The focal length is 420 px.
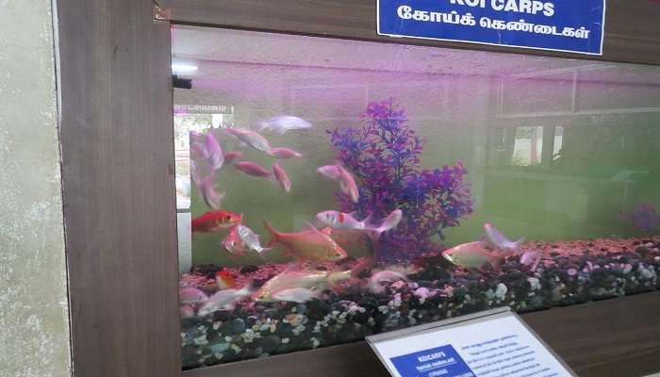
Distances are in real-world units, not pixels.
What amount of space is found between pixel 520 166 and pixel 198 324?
63.1 inches

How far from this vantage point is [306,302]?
1.62 meters

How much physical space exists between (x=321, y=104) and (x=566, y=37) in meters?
1.00

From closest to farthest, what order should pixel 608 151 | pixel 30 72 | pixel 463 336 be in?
pixel 30 72, pixel 463 336, pixel 608 151

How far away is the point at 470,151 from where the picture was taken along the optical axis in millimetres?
1959

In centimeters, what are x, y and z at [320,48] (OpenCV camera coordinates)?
(-4, -50, 151)

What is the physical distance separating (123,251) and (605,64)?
207 centimetres

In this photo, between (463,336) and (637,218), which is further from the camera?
(637,218)

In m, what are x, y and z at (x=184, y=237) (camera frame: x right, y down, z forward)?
(-0.47, 0.16, 1.37)

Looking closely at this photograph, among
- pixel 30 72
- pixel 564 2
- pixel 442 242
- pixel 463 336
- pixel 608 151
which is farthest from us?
pixel 608 151

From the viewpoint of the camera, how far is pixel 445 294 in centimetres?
181

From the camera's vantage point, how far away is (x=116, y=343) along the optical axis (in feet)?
4.00

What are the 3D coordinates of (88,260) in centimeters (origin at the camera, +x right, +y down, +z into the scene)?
(-67, 20, 117)

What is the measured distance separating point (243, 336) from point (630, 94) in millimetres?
2226

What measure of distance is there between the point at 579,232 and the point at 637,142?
594 mm

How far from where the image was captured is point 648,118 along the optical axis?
7.59 feet

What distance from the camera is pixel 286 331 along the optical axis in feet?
5.04

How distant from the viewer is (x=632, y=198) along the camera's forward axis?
2.39m

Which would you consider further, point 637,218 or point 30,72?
point 637,218

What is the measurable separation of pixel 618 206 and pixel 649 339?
722mm

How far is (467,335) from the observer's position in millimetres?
1319

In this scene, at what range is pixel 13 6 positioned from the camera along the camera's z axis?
106 centimetres

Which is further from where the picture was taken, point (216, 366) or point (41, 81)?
point (216, 366)
